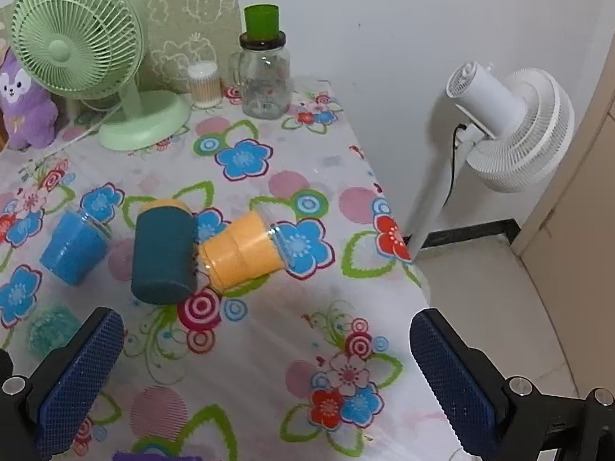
Query: To look directly at the white floor fan, should a person facing the camera head-on turn right or left?
Result: left
Query: If the white floor fan and the orange cup at <244, 250> are sorted by x with reverse=False, which ends up last, the orange cup at <244, 250> or the white floor fan?
Result: the white floor fan
Query: Would the lens need a shorter focus distance for the white floor fan than for the dark teal cup at <163, 254>?
Result: no
Query: A puck slides from the blue cup at <73, 247> horizontally toward the left border of the image. Will it go over the image's central vertical line?
Result: no
Query: Suppose I mirror this picture across its horizontal axis. Would the dark teal cup at <163, 254> then appear on the right or left?
Result: left
